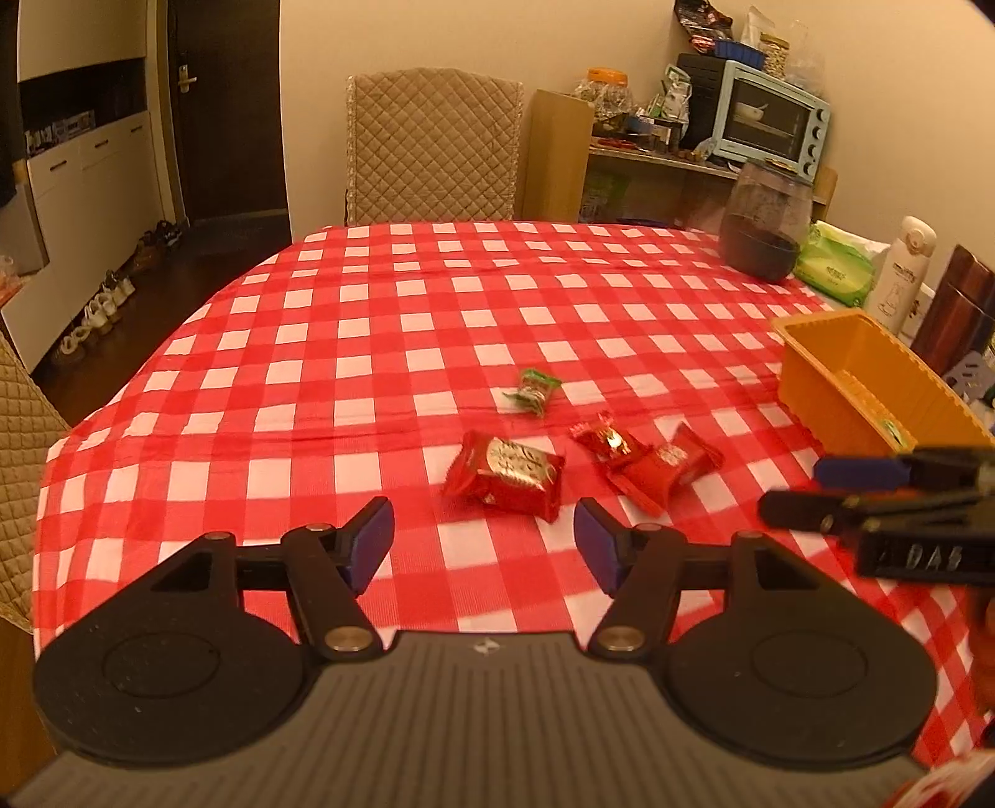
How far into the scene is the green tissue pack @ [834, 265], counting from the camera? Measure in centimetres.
55 centimetres, roughly.
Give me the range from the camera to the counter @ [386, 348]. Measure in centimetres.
Looks like 36 centimetres.
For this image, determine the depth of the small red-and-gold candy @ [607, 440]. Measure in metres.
That's 0.28 metres.
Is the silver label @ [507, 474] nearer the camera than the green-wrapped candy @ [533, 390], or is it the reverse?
Should be the silver label.
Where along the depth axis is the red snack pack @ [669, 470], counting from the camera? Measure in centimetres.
About 26 centimetres from the camera.
